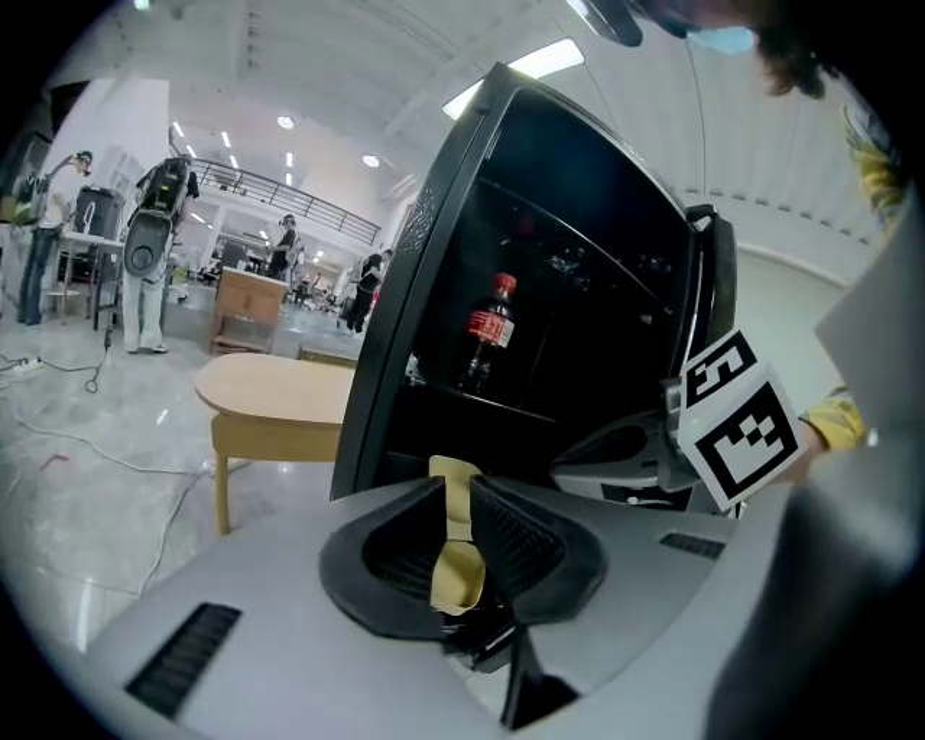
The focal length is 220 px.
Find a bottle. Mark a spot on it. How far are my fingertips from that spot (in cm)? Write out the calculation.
Where the fingertips would meet: at (476, 470), depth ≈ 11.0 cm
Bottle: at (489, 327), depth ≈ 25.0 cm
Ahead = object depth - fingertip depth = 25.0 - 11.0 = 14.0 cm
Right of the fingertips ≈ 2.4 cm
Down from the fingertips ≈ -10.3 cm
Straight-line distance = √(ahead² + right² + down²) = √(14.0² + 2.4² + (-10.3)²) = 17.5 cm
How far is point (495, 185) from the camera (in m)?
0.158
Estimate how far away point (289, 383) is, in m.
0.567
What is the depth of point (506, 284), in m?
0.262
